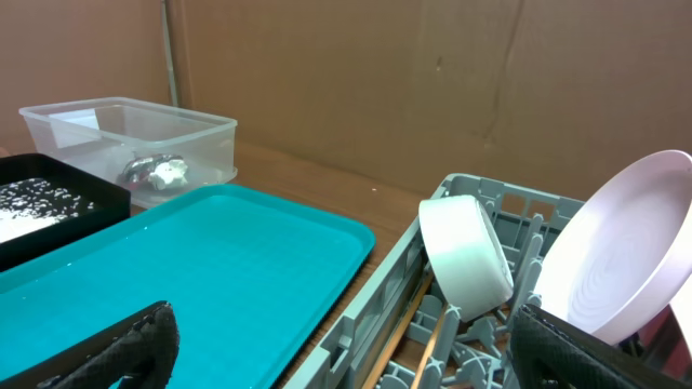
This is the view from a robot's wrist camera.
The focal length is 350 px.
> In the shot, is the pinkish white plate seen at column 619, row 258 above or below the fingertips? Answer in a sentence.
The pinkish white plate seen at column 619, row 258 appears above the fingertips in the shot.
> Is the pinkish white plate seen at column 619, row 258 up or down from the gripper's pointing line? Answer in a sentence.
For pointing at the pinkish white plate seen at column 619, row 258, the required vertical shift in the tool frame is down.
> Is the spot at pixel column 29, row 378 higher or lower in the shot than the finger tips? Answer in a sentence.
In the shot, the spot at pixel column 29, row 378 appears lower than the finger tips.
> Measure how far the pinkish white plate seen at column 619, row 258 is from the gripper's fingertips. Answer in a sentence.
The pinkish white plate seen at column 619, row 258 lies roughly 28.5 cm from the fingertips.
